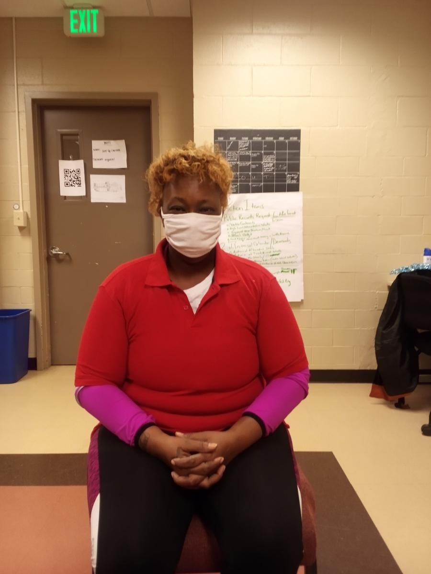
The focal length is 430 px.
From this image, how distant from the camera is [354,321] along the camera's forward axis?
10.4ft

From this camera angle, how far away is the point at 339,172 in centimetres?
304

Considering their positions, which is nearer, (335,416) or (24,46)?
(335,416)

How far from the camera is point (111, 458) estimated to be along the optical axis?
3.45 feet

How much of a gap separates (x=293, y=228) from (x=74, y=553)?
2325mm

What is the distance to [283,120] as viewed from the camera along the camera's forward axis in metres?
3.00

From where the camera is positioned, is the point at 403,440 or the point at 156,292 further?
the point at 403,440

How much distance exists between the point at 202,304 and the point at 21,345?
104 inches

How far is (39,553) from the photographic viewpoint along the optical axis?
145cm

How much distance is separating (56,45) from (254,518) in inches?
141

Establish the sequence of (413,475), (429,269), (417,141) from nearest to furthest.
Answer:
(413,475), (429,269), (417,141)

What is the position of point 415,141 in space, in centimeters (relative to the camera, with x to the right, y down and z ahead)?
(139, -101, 303)

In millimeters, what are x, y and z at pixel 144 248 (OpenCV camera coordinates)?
(-589, -322, 3627)

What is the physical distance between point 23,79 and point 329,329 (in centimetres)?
300

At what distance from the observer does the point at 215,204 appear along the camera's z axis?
4.17 ft

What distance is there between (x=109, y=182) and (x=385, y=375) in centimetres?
252

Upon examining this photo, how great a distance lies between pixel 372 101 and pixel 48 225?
8.69 feet

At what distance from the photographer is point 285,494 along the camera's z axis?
3.26 ft

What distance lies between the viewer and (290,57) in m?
2.94

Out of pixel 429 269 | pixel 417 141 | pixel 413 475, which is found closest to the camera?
pixel 413 475

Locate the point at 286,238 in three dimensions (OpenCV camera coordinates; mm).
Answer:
(502, -342, 3090)

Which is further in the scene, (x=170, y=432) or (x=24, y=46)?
(x=24, y=46)

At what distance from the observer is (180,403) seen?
44.5 inches
